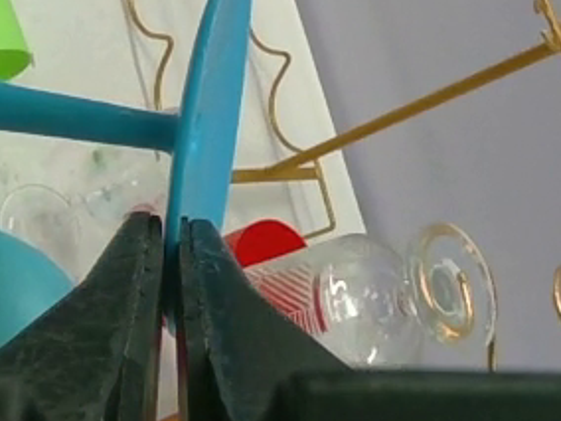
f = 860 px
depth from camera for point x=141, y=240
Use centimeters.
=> 12.7 cm
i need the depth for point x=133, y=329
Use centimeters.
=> 9.4 cm
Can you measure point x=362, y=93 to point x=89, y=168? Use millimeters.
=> 340 mm
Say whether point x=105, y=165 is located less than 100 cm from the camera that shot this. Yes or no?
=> Yes
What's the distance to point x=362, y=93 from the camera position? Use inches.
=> 35.5 in
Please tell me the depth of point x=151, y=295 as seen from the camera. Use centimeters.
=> 10.7 cm
